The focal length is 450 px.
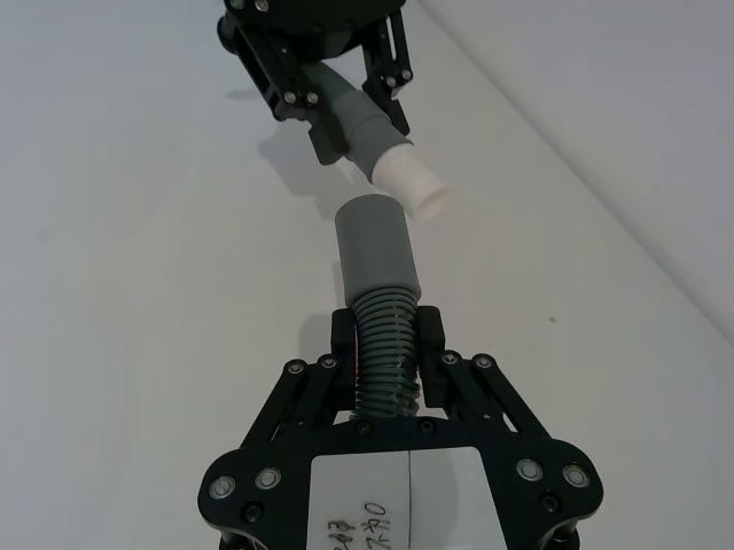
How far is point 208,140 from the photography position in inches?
14.05

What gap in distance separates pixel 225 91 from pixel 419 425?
1.190 ft

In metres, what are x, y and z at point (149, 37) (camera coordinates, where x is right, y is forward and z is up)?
(-0.197, 0.411, 0.219)

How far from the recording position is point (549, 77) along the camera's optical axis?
47.8cm

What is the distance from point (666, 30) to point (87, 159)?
46.8 cm

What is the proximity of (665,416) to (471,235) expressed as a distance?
0.624 ft

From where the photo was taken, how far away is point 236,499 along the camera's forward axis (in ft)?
0.325

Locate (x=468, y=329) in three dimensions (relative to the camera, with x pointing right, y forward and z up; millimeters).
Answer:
(76, 331, -40)

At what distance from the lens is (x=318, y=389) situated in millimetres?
141

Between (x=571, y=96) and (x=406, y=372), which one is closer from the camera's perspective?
(x=406, y=372)

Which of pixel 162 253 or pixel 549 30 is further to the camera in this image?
pixel 549 30

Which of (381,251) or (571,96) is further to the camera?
(571,96)

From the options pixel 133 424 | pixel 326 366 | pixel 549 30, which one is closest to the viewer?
pixel 326 366

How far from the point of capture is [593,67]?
43.4 centimetres

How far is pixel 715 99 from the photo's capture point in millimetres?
353

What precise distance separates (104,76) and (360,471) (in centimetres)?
40.8

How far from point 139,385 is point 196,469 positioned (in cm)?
6.0

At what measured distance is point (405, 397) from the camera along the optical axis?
0.155 metres

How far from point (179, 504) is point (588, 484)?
0.196 m

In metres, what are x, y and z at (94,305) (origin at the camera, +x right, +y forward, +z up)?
(-0.164, 0.273, -0.018)

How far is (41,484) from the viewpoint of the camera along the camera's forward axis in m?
0.218

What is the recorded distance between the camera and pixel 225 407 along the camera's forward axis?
253 mm

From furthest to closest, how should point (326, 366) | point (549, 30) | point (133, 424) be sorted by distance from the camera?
point (549, 30) > point (133, 424) > point (326, 366)
